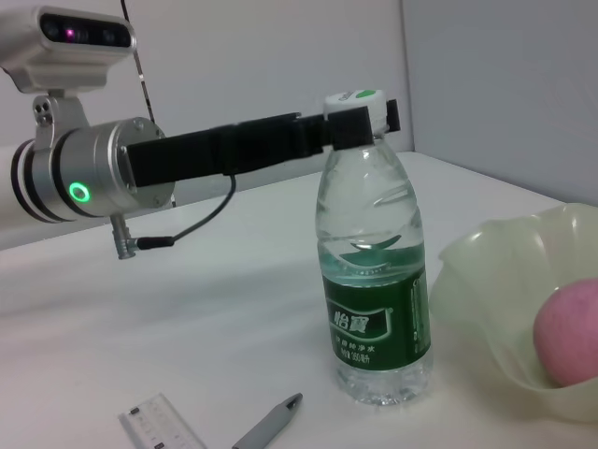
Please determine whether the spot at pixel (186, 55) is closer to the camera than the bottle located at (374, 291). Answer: no
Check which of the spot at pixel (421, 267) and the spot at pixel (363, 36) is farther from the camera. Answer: the spot at pixel (363, 36)
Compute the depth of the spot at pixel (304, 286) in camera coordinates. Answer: 48.6 centimetres
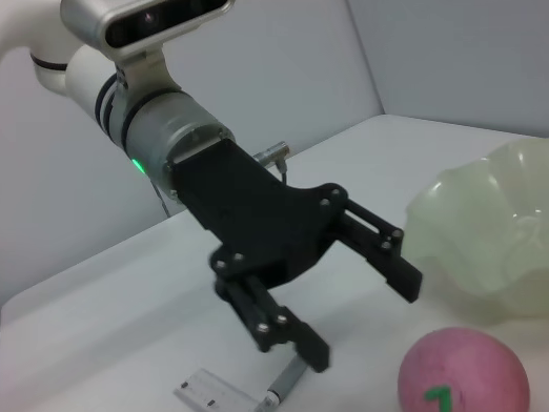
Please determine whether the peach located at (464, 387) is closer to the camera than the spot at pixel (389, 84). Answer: yes
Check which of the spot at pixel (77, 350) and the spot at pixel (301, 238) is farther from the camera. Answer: the spot at pixel (77, 350)
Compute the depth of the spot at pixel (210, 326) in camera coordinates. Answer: 56.9 centimetres
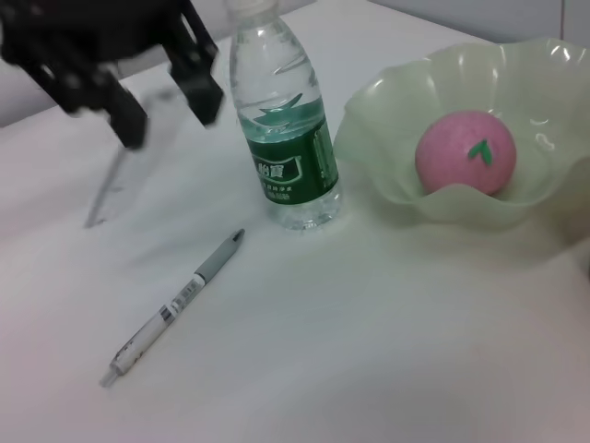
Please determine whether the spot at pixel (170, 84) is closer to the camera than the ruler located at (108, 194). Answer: no
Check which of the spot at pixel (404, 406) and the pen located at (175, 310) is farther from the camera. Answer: the pen located at (175, 310)
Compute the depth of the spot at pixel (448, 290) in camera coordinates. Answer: 34.9 centimetres
